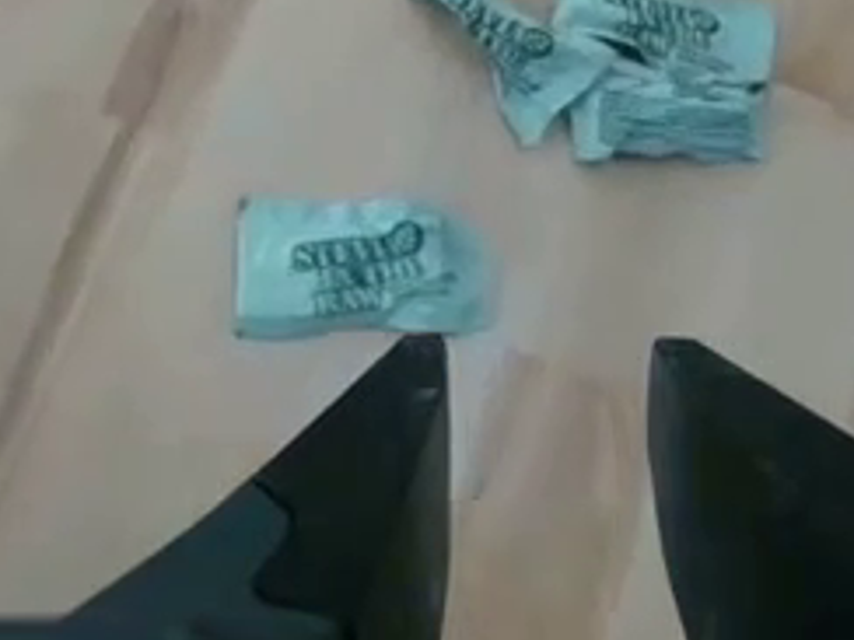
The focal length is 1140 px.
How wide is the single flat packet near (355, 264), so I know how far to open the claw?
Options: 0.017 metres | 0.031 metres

0.031 metres

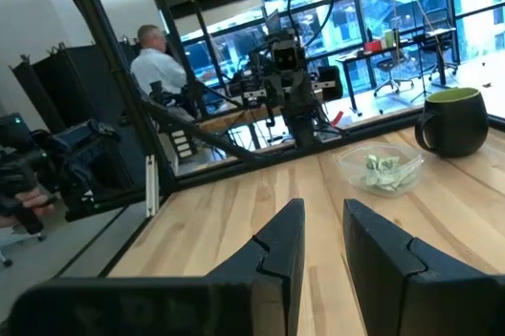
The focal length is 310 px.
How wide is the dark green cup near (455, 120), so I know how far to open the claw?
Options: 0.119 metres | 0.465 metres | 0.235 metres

0.119 metres

